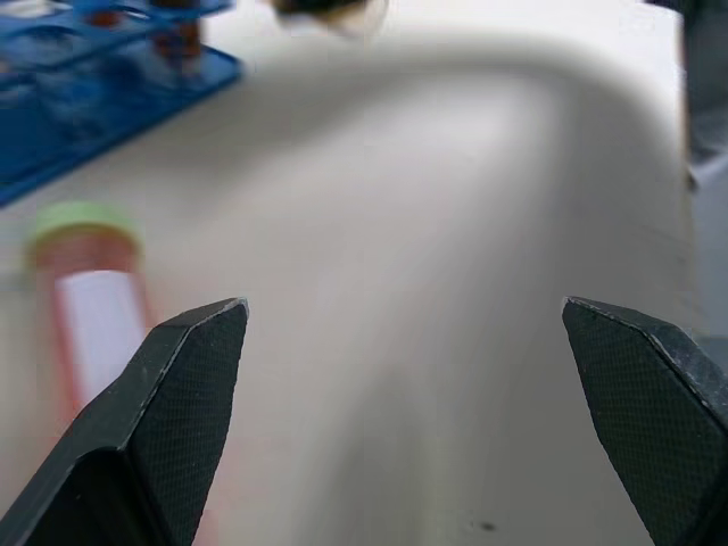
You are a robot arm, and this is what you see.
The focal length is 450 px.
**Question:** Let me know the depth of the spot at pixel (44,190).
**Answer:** I'd say 19.8 cm.

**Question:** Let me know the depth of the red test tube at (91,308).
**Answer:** I'd say 13.4 cm.

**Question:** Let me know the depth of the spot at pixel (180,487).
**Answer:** I'd say 6.5 cm.

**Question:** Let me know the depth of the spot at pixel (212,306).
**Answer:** I'd say 9.1 cm.

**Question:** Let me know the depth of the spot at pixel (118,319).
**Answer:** I'd say 13.2 cm.

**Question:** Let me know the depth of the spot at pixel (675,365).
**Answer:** I'd say 6.6 cm.

